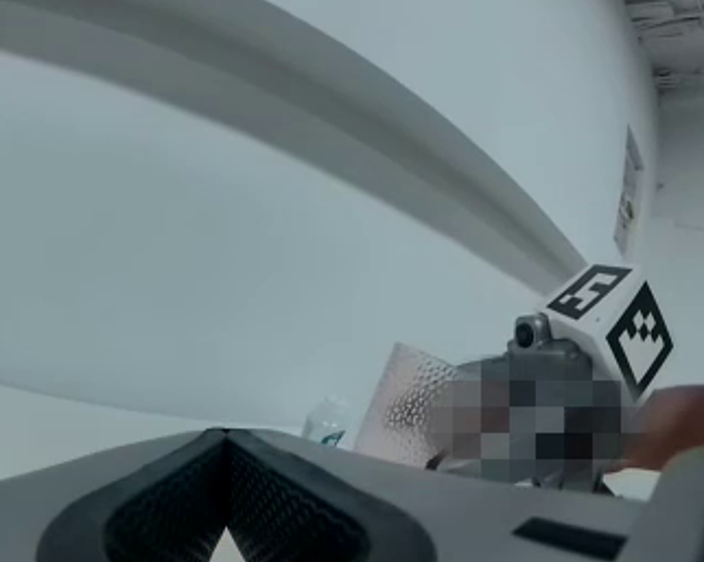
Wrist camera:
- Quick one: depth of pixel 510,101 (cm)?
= 75.3
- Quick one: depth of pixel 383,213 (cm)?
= 76.6
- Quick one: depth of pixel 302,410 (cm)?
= 75.8
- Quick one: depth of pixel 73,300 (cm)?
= 41.4
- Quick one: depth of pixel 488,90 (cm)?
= 69.6
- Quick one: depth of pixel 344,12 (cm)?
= 45.2
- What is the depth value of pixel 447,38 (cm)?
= 60.0
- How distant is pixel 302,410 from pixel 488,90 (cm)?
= 82.7
